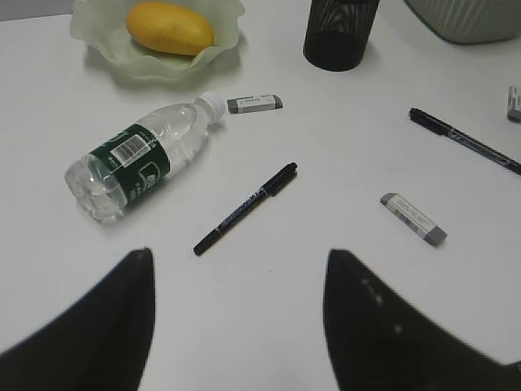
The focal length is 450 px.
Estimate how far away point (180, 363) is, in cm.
33.9
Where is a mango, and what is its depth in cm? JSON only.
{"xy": [169, 26], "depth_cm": 54.3}
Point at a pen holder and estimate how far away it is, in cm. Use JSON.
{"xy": [344, 16], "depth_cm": 51.1}
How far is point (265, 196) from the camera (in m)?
0.43
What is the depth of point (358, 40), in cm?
53.9
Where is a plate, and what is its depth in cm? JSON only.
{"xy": [98, 20], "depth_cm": 57.6}
